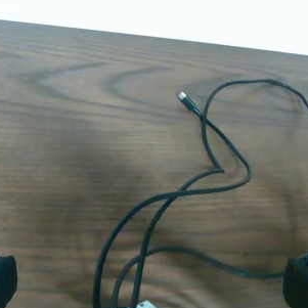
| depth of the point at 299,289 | 9 cm. |
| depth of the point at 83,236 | 30 cm. |
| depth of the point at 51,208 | 31 cm. |
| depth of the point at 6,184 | 31 cm. |
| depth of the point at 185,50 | 49 cm. |
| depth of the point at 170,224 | 33 cm. |
